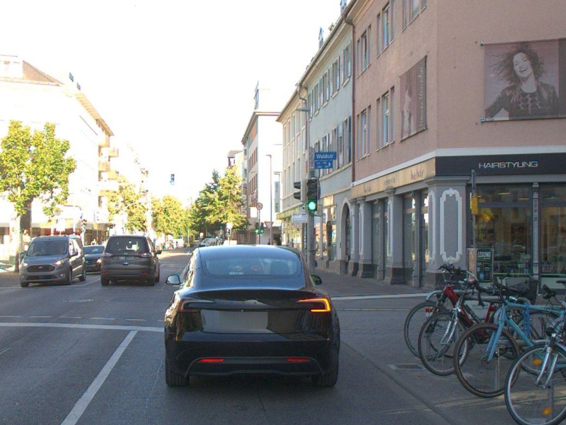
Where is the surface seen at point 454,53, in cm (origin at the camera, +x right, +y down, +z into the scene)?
(492, -436, 2318)

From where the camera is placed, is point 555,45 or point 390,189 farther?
point 390,189

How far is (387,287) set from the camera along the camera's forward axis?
84.1ft

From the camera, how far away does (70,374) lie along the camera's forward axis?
347 inches

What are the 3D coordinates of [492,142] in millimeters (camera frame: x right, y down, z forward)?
(5933, -1887, 22836)

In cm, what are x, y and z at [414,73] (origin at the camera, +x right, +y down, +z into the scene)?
(419, -425, 2565)

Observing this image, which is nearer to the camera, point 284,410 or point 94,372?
point 284,410

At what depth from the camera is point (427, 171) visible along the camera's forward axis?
2399 centimetres

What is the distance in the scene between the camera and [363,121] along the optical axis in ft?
112

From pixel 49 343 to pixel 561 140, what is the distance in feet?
52.5

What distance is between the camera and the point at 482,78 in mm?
22962

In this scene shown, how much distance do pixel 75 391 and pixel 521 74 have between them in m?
18.1

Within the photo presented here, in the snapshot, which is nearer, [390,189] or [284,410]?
[284,410]

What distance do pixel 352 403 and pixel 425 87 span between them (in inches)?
723

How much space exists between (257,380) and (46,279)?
69.1 feet

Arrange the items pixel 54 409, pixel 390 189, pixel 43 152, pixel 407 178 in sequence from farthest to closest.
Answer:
pixel 43 152 > pixel 390 189 > pixel 407 178 > pixel 54 409

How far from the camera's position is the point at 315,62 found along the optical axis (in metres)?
44.4

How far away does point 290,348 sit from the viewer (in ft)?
24.2

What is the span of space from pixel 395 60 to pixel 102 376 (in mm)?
21423

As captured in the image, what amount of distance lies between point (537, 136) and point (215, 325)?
17.2 m

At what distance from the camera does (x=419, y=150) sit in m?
25.2

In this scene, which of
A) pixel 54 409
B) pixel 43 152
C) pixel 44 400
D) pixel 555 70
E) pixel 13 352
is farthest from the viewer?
pixel 43 152

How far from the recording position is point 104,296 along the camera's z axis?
69.3ft
